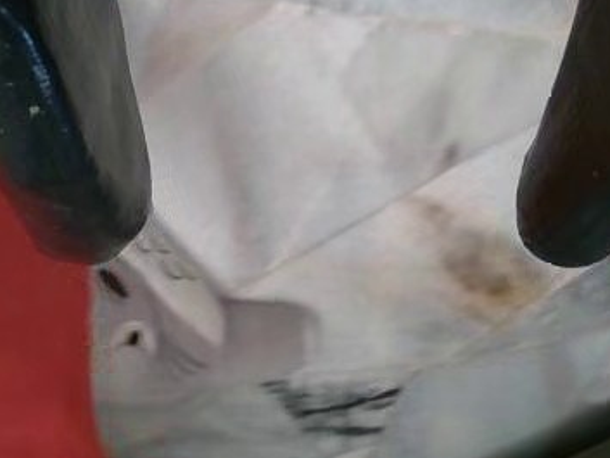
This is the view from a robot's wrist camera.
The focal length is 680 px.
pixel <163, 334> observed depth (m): 0.76
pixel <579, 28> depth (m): 0.09
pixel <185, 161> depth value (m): 0.78
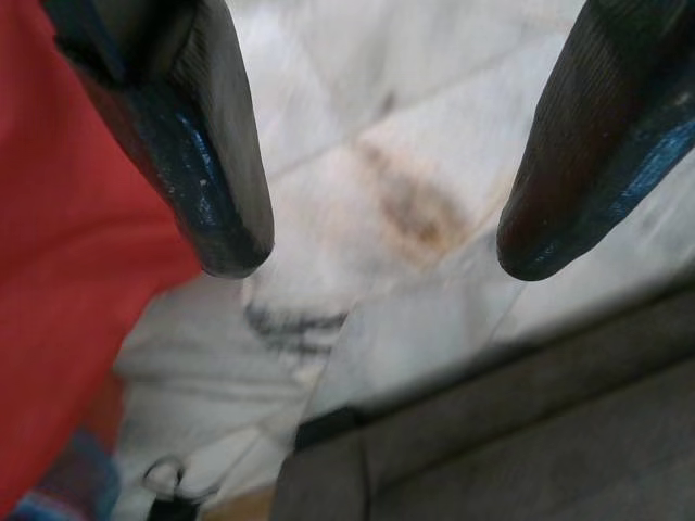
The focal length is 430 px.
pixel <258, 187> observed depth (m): 0.09
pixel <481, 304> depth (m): 0.79
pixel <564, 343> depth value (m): 0.77
